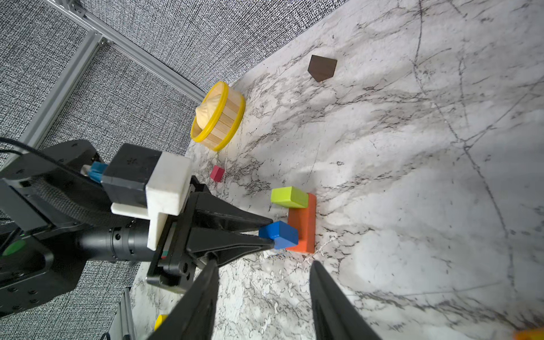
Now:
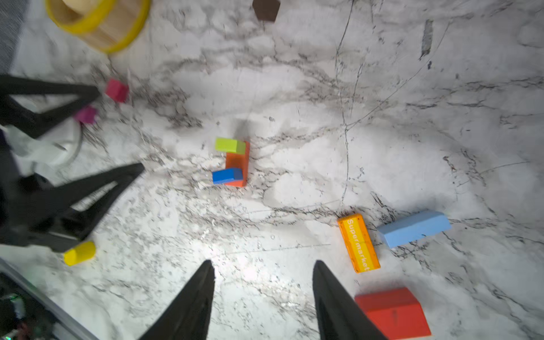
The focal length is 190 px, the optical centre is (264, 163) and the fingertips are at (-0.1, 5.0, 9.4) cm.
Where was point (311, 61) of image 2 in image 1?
[380, 88]
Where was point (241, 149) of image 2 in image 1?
[300, 200]
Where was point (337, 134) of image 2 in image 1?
[450, 157]
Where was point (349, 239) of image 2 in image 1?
out of view
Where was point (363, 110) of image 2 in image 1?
[494, 110]
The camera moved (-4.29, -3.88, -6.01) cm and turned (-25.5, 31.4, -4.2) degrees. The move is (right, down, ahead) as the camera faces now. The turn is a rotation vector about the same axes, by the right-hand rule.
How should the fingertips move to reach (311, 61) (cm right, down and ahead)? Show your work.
Same point in image 1: (380, 88)
Lens distortion: small
Without the rotation = (380, 88) rotated by (25.5, -31.4, 4.2) degrees = (286, -4)
Shift in y = -4 - 61 = -65 px
Pixels from centre = -4 - 163 = -167 px
Depth = (focal length · move down - pixels from centre · move ahead) / shift = (190 · (-3.88) - (-167) · (-6.01)) / (-65) = (-737.2 - 1003.67) / (-65) = -1740.87 / (-65) = 26.8 cm
Right of the camera ≈ 6.6 cm
Down from the camera ≈ -13.5 cm
Offset = (right, down, depth) - fingertips = (6.6, -13.5, 26.8) - (-0.1, 5.0, 9.4) = (6.7, -18.5, 17.4) cm
Would closing now pinch that exact spot? no
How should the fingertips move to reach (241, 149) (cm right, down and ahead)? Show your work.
Same point in image 1: (300, 200)
Lens distortion: small
Without the rotation = (300, 200) rotated by (25.5, -31.4, 4.2) degrees = (191, 110)
Shift in x = 191 - 241 = -50 px
Pixels from centre = 191 - 264 = -73 px
Depth = (focal length · move right - pixels from centre · move ahead) / shift = (190 · (-4.29) - (-73) · (-6.01)) / (-50) = (-815.1 - 438.73) / (-50) = -1253.83 / (-50) = 25.1 cm
Right of the camera = (x - centre x) · depth / focal length = (241 - 264) · 25.1 / 190 = -3.0 cm
Down from the camera = (y - centre y) · depth / focal length = (149 - 163) · 25.1 / 190 = -1.8 cm
Offset = (right, down, depth) - fingertips = (-3.0, -1.8, 25.1) - (-0.1, 5.0, 9.4) = (-2.9, -6.8, 15.7) cm
Would closing now pinch that exact spot? no
